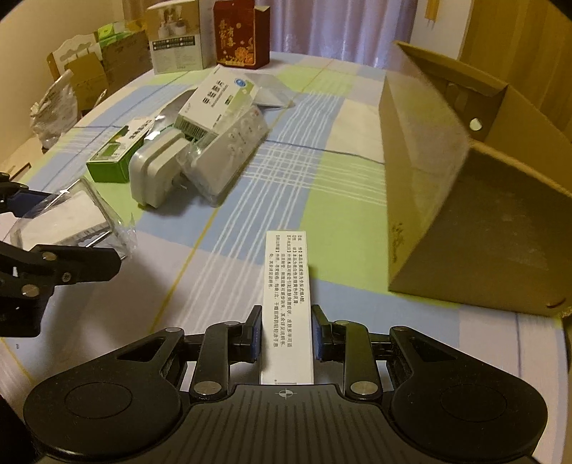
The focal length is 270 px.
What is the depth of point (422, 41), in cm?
75.2
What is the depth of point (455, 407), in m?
0.044
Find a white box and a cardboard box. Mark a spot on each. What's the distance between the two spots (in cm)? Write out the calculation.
White box: at (286, 318), depth ≈ 12.4 cm
Cardboard box: at (479, 168), depth ≈ 9.6 cm
Gap in the image plane ≈ 11.3 cm
Depth gap = 12.4 - 9.6 = 2.8 cm
Distance = √(gap in the image plane² + depth gap²) = √(11.3² + 2.8²) = 11.6 cm
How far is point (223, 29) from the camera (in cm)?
41.5
